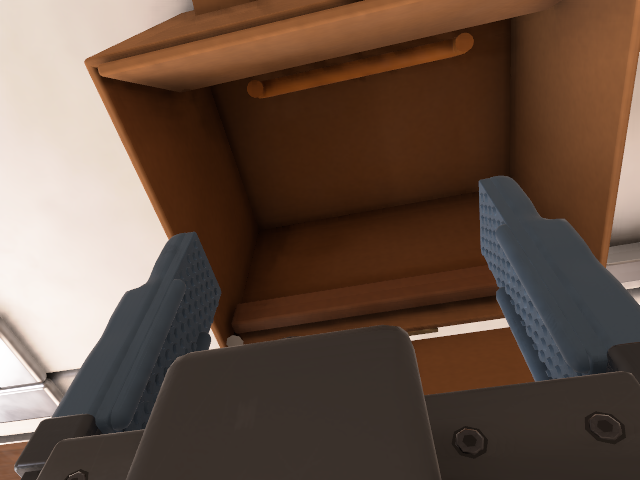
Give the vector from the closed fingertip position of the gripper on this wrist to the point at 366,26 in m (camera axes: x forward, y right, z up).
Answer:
(0.076, 0.017, 0.110)

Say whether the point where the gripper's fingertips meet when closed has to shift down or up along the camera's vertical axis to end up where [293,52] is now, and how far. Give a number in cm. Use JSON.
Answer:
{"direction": "up", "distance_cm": 10.9}

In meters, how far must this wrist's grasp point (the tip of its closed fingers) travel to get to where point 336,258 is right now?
0.255

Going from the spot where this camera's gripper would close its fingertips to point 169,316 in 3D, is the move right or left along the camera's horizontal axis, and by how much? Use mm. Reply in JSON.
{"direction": "left", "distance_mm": 47}

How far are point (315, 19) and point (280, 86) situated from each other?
0.122 meters

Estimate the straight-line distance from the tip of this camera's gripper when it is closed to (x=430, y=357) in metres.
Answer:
0.167

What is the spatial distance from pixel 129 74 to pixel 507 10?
21.7 centimetres

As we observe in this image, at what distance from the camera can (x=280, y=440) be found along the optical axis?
4.5 cm

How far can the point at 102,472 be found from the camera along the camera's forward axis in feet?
0.236

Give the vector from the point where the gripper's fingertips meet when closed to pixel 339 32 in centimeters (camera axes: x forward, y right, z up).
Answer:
(7.7, 0.3, 10.8)

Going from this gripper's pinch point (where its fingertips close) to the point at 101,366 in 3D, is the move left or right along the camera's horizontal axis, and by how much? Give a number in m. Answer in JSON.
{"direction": "left", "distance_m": 0.058}

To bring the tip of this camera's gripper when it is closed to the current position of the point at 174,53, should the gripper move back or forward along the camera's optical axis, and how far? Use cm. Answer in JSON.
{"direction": "forward", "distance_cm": 6.2}

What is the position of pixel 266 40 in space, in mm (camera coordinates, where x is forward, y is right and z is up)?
(221, -26, 97)

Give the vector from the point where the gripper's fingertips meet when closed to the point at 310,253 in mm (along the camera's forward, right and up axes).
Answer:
(271, -16, -13)

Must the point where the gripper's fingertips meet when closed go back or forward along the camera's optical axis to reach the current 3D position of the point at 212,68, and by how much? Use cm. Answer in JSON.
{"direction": "forward", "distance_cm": 10.4}

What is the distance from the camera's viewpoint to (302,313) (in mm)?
339

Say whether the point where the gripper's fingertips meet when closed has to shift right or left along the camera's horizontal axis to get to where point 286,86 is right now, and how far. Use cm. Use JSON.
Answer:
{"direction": "left", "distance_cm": 3.1}

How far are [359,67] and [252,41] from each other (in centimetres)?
12.3

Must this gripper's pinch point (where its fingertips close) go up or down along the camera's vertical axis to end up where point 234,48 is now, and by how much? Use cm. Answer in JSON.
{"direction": "up", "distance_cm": 9.4}

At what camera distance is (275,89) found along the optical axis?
1.082 feet
